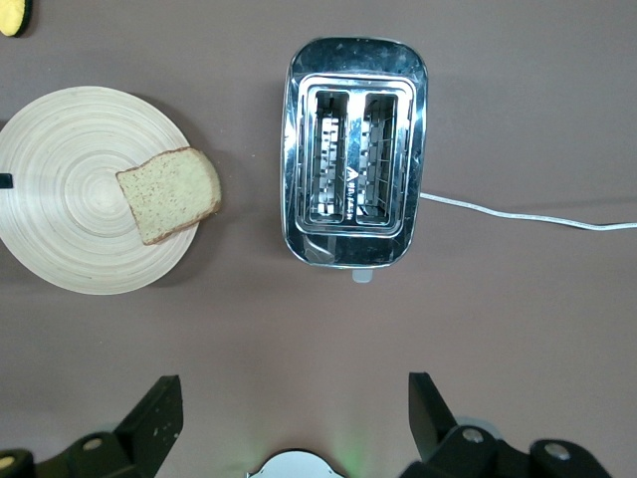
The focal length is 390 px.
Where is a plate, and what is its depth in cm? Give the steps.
Location: (67, 223)
Edges: (98, 87), (98, 294)
Size in the image = 294 − 87 = 207 px
Physical size ≈ 31.0 cm
Distance from the camera = focal length × physical size ÷ size in the image = 390 × 31.0 ÷ 207 = 58.4 cm
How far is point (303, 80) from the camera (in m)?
0.399
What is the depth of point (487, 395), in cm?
67.8
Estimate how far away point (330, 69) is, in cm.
39.7
